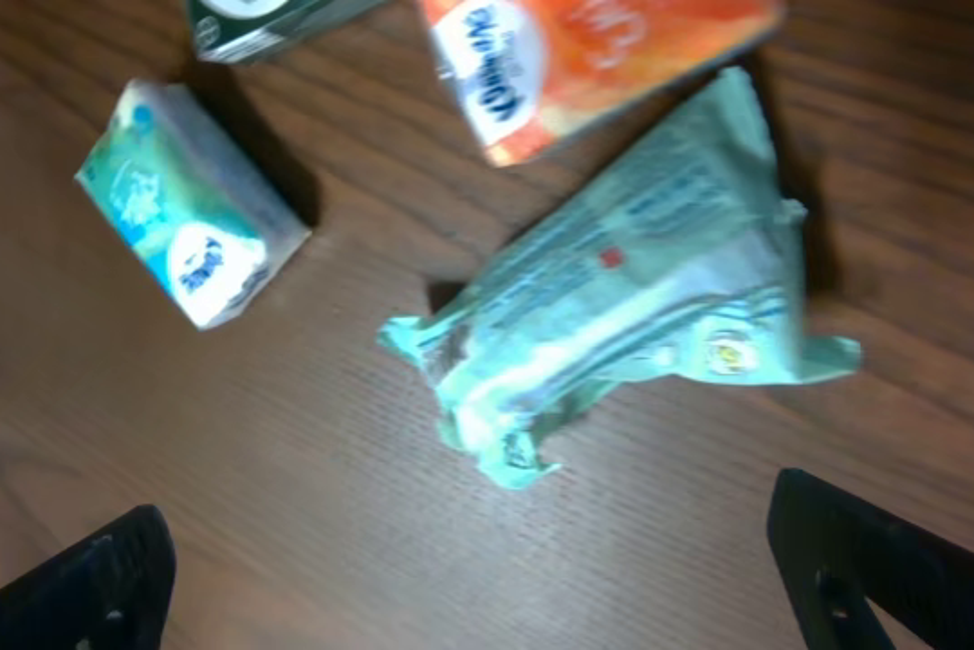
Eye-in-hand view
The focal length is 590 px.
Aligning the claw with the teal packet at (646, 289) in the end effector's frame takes 4.7 centimeters right and 2.0 centimeters up.
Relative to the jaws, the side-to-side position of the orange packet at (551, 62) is 2.4 centimeters right.
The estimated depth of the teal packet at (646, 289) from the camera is 14.1 centimeters.
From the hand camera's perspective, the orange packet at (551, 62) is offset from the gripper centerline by 7.0 centimeters up.
